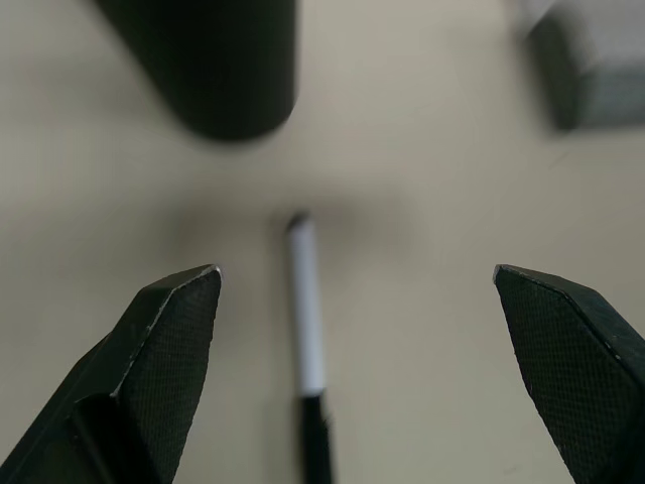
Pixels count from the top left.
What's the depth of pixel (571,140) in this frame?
Approximately 18.9 cm.
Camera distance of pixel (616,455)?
Looks like 6.1 cm.
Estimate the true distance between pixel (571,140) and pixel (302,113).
~13.0 cm
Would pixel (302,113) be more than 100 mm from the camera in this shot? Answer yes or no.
Yes
